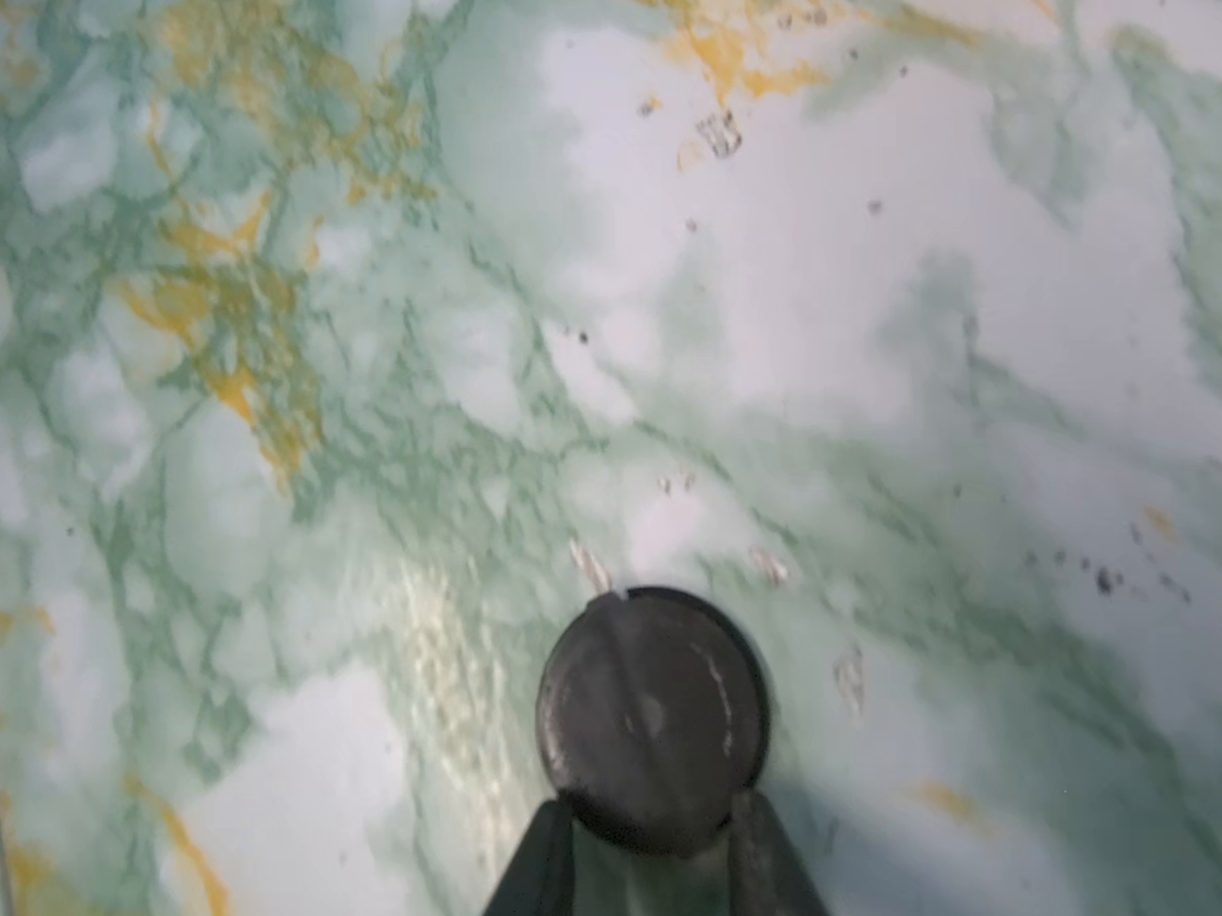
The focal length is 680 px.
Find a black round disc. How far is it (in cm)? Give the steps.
Position in the image: (653, 722)
Opposite edges: (553, 649), (749, 786)
Apparent size = √((749 − 553)² + (786 − 649)²) = 239 px
True size ≈ 3.3 cm
Distance from the camera = focal length × true size / apparent size = 680 × 3.3 / 239 = 9.4 cm
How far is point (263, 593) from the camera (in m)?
0.115
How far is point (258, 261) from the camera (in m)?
0.131
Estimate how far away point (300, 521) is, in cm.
11.7
